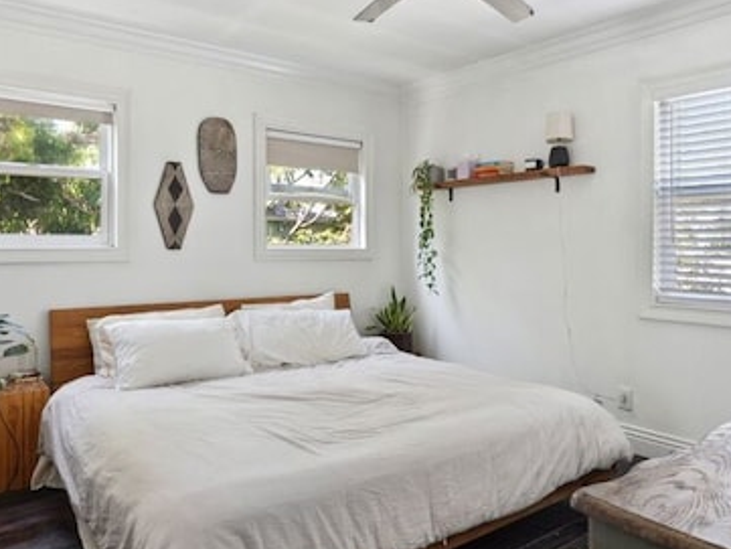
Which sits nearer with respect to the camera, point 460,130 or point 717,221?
point 717,221

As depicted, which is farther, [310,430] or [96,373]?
[96,373]

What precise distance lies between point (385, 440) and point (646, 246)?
2.08m

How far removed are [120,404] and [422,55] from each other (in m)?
2.95

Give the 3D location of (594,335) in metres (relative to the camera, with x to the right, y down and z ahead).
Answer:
(1.41, 0.37, 3.68)

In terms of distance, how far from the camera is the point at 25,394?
3.14m

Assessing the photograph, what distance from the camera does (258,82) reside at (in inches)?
169

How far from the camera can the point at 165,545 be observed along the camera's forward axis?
170 cm

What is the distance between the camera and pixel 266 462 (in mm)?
2027

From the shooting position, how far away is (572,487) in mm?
2666

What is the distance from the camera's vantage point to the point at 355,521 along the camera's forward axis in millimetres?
1980

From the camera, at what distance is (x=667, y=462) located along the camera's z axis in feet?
3.20

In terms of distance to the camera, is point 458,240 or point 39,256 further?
point 458,240

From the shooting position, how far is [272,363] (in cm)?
365

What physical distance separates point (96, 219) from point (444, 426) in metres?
2.60

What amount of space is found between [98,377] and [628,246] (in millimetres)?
3090

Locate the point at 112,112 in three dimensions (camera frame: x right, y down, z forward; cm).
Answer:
(-156, -101, 374)

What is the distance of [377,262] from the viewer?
4939 millimetres

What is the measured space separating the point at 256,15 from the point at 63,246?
177 cm

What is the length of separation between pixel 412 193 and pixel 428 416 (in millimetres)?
2771

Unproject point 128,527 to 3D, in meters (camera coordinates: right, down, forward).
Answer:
(-0.72, 0.77, 1.87)

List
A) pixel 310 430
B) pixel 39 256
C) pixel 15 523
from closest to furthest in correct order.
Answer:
pixel 310 430, pixel 15 523, pixel 39 256

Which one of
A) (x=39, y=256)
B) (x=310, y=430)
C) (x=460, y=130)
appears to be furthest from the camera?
(x=460, y=130)
